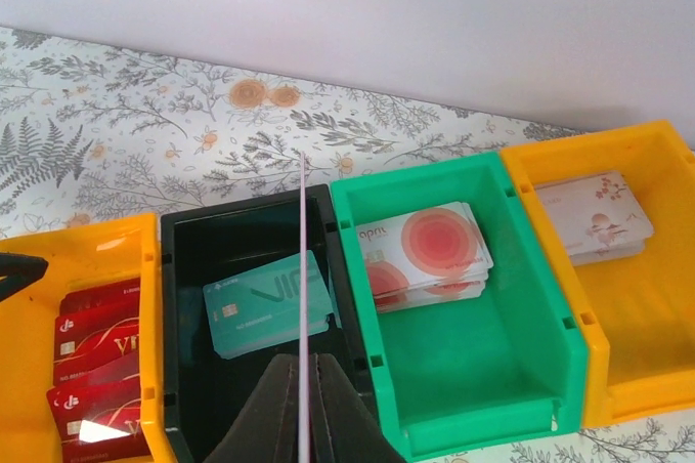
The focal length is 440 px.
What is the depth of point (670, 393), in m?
0.260
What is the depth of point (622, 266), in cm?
33.5
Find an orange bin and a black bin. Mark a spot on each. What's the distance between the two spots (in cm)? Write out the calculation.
Orange bin: at (650, 299), depth ~ 32.2 cm
Black bin: at (227, 238), depth ~ 32.5 cm
Difference across the image ~ 31.6 cm
Depth difference = 32.5 - 32.2 = 0.3 cm
Total distance = sqrt(difference across the image**2 + depth difference**2) = sqrt(31.6**2 + 0.3**2) = 31.6 cm
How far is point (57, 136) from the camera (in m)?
0.461
